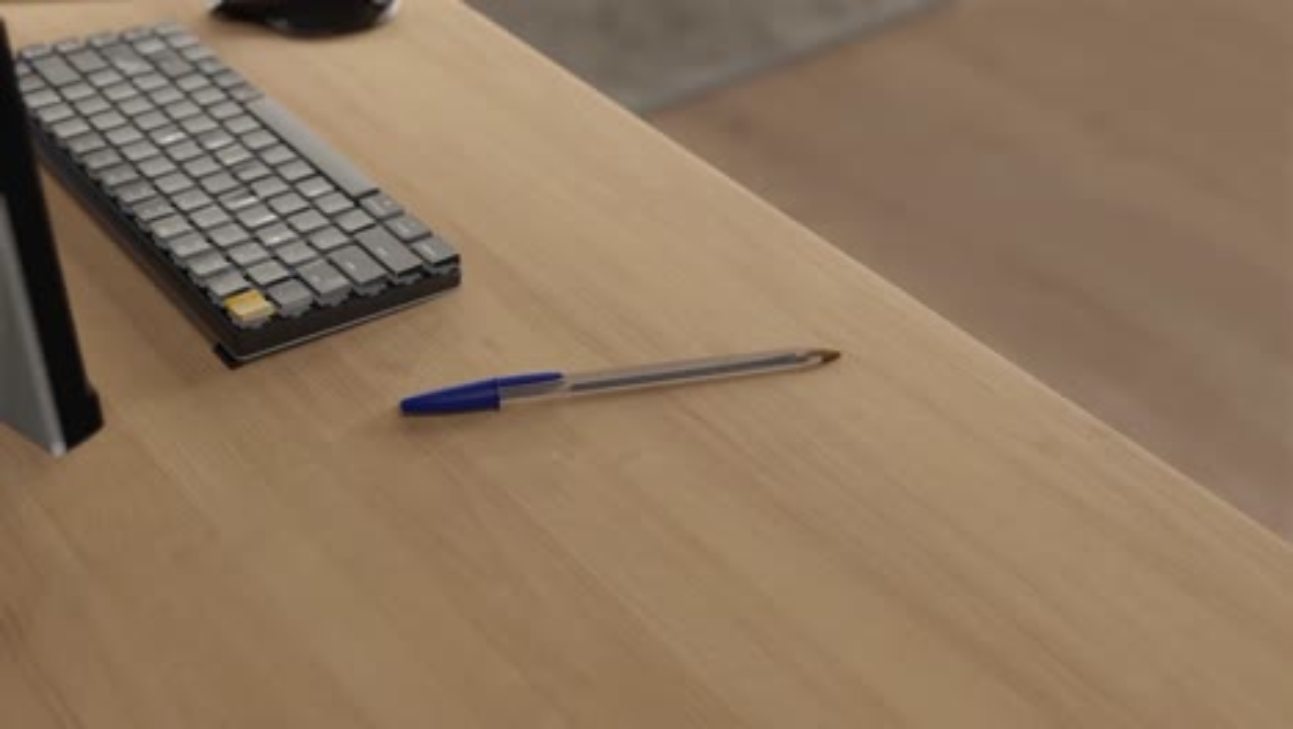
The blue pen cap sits 92.3 cm from the camera.
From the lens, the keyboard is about 99.9 cm away.
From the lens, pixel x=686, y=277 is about 98.9 cm away.
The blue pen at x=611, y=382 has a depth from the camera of 93.3 cm.
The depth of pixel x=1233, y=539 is 87.5 cm.
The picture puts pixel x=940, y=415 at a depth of 92.3 cm.
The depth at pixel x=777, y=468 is 89.9 cm.
